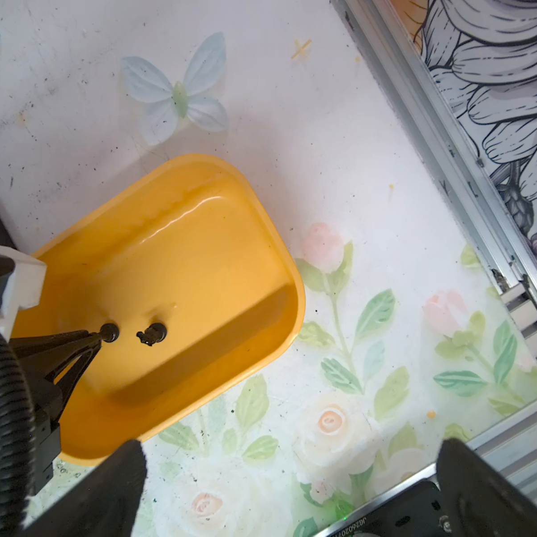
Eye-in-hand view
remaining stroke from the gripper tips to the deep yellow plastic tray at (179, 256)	21.3 centimeters
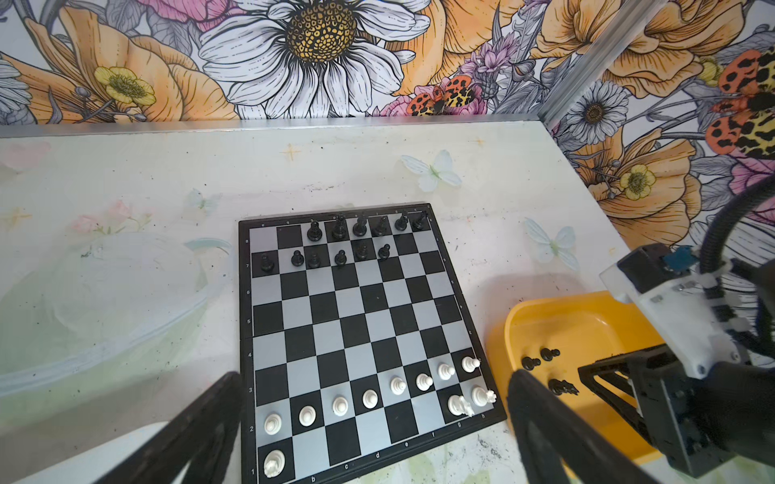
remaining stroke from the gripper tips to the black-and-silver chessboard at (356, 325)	18.7 centimeters
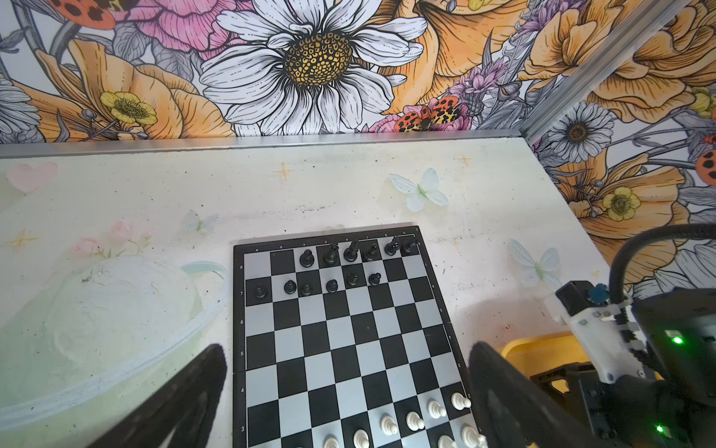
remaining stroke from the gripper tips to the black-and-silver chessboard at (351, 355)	14.3 centimeters
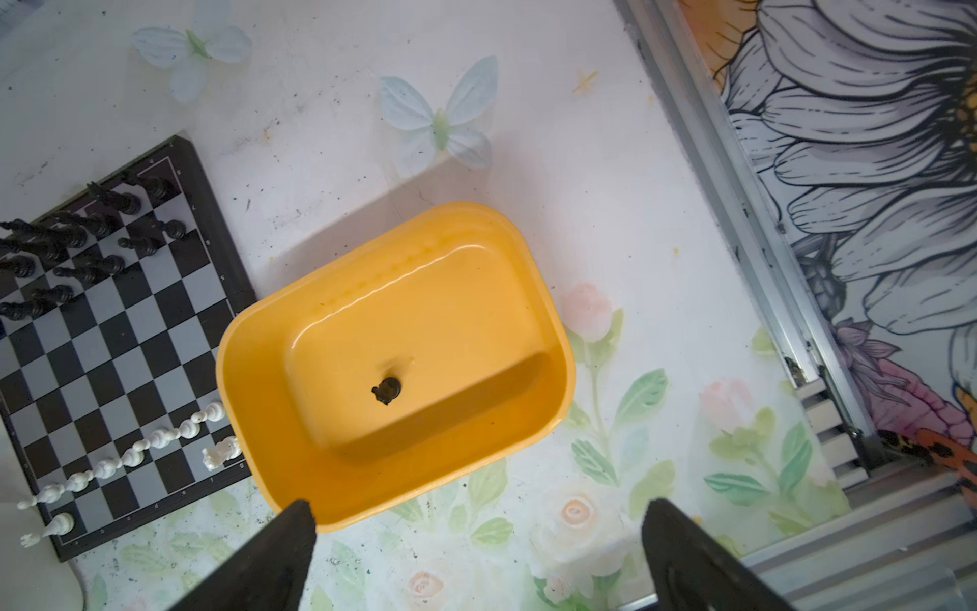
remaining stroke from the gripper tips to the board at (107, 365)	20.9 centimeters
